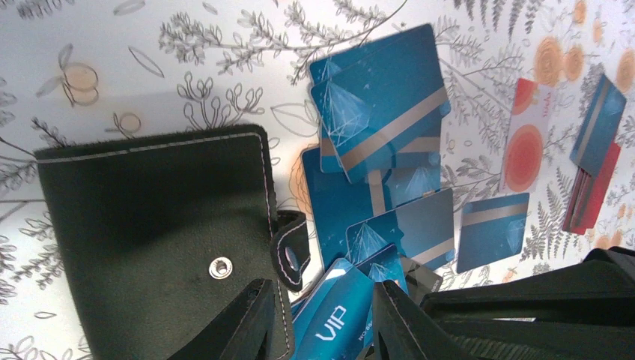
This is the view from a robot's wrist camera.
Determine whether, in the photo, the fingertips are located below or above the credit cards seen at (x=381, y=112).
below

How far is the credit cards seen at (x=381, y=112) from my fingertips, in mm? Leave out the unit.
110

